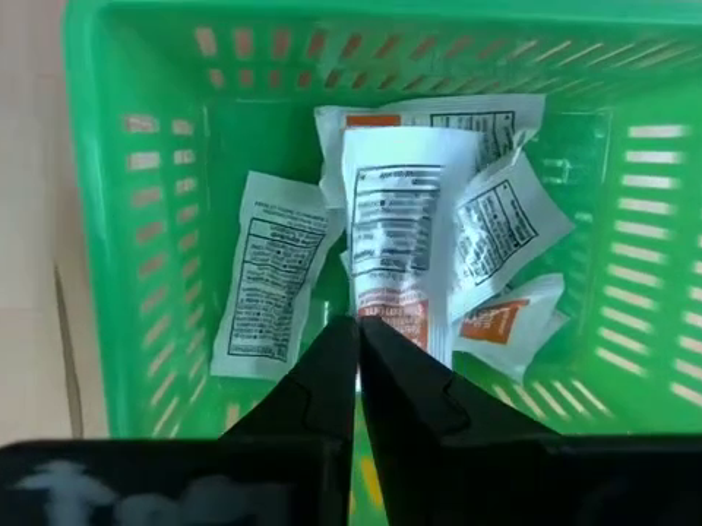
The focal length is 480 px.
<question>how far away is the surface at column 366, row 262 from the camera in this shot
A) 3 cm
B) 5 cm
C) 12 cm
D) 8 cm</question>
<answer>C)</answer>
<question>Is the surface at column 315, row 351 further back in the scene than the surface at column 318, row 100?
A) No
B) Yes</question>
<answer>A)</answer>
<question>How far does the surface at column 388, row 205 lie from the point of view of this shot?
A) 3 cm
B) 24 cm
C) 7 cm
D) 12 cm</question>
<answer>D)</answer>
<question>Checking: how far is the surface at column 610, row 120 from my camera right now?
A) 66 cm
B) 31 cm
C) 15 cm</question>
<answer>C)</answer>
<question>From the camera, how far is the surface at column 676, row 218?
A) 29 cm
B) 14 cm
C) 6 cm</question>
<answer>B)</answer>
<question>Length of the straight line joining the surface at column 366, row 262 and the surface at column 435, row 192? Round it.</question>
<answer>3 cm</answer>
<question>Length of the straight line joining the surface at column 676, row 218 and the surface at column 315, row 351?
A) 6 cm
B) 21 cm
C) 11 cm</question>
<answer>C)</answer>
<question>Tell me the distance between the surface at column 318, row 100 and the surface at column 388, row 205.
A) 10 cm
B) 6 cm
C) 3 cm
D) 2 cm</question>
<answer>C)</answer>
